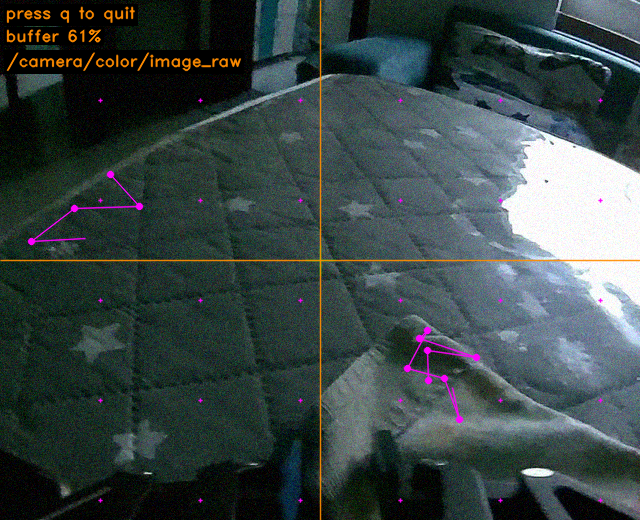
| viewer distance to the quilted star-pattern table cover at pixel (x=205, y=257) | 26.3 centimetres |
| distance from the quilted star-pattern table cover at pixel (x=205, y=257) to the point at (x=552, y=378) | 19.2 centimetres |
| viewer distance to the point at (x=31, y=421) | 16.7 centimetres |
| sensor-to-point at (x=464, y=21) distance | 166.7 centimetres |
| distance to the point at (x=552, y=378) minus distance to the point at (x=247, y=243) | -6.6 centimetres |
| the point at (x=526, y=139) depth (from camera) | 49.0 centimetres |
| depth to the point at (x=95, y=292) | 23.3 centimetres |
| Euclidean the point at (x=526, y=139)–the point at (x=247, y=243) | 36.5 centimetres |
